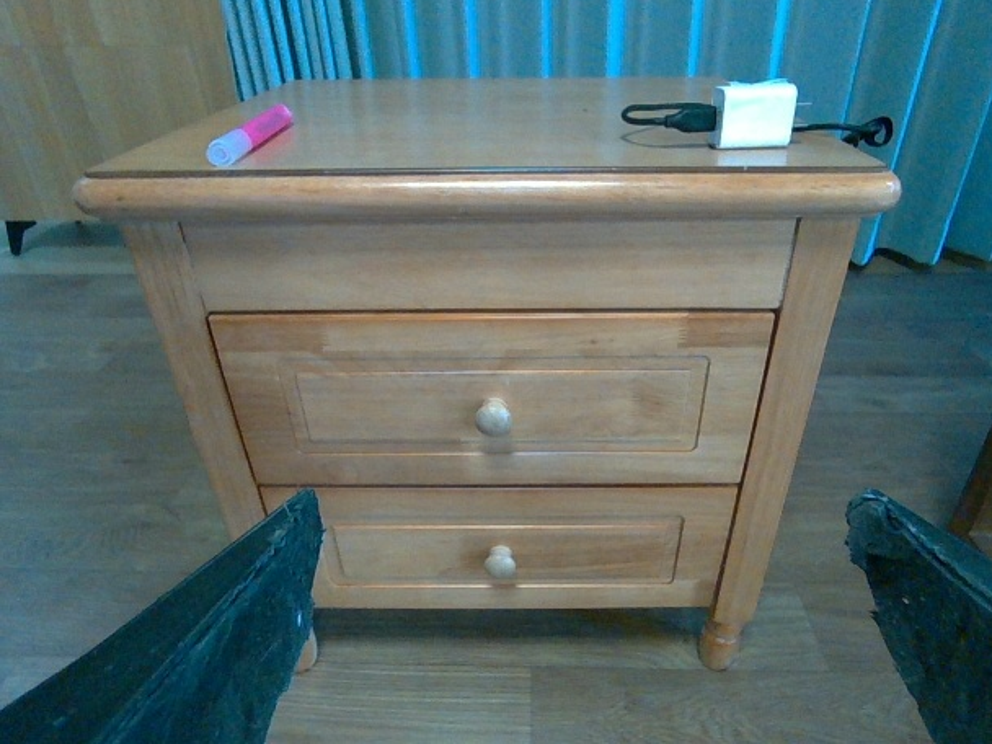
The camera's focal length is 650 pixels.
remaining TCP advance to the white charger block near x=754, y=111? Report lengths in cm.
approximately 35.7 cm
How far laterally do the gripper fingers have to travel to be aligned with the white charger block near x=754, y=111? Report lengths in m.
right by 0.137 m
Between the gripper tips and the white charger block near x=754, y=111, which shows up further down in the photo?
the gripper tips
